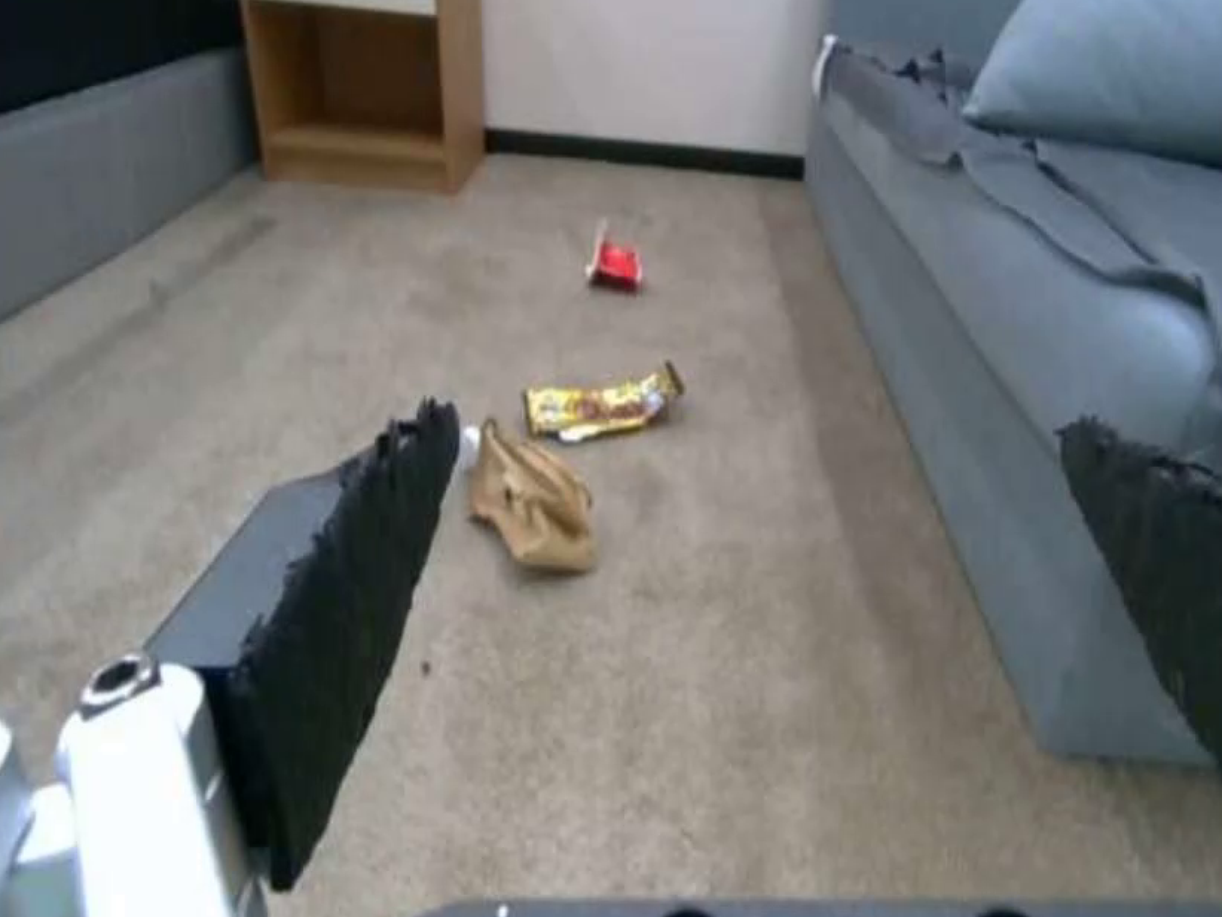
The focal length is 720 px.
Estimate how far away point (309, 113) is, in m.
1.65
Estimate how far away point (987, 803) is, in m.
0.57
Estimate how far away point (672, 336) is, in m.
1.14
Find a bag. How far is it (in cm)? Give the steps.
Location: (525, 492)
Edge pixels: (478, 450), (594, 566)
Apparent span = sqrt((594 - 478)^2 + (566 - 450)^2) = 164 px
Physical span: about 16.3 cm
Distance = focal length * physical span / apparent span = 720 * 16.3 / 164 = 71.6 cm
